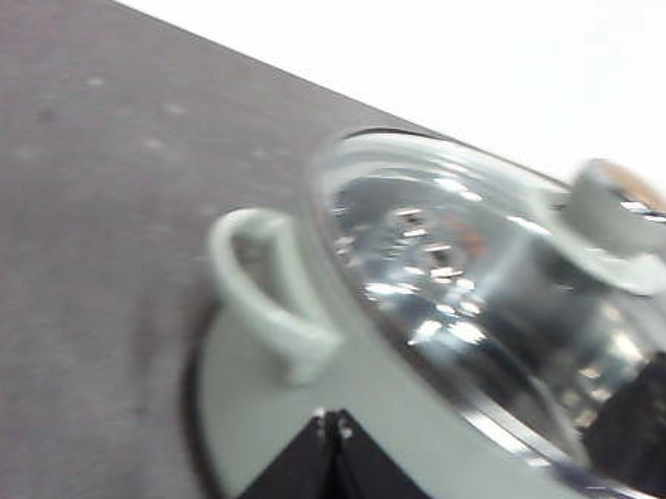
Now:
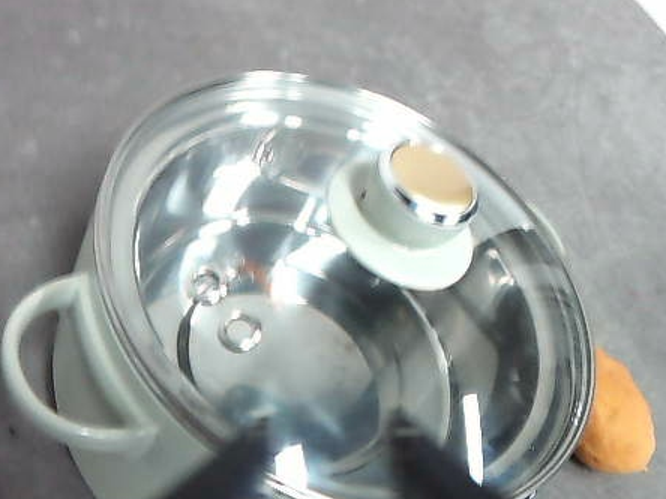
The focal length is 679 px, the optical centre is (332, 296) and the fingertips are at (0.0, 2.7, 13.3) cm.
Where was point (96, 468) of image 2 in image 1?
[230, 420]
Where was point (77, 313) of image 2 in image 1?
[274, 246]
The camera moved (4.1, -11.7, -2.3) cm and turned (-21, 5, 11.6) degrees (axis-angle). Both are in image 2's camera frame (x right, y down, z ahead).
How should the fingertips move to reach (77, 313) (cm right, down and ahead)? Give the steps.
Match in image 1: (274, 246)
Lens distortion: small
Without the rotation = (274, 246) rotated by (21, -5, -11.6) degrees = (167, -3)
Disparity in y = -3 - 313 = -316 px
Pixels from centre = -3 - 296 = -299 px
Depth = (focal length * move down - pixels from centre * move ahead) / disparity = (679 * (-11.7) - (-299) * (-2.3)) / (-316) = (-7944.3 - 687.7) / (-316) = -8632 / (-316) = 27.3 cm
Right of the camera = (x - centre x) * depth / focal length = (77 - 332) * 27.3 / 679 = -10.3 cm
Down from the camera = (y - centre y) * depth / focal length = (313 - 296) * 27.3 / 679 = 0.7 cm
Offset = (right, down, depth) - fingertips = (-10.3, 0.7, 27.3) - (0.0, 2.7, 13.3) = (-10.3, -2.0, 14.0) cm
Is that point where the fingertips would close? no
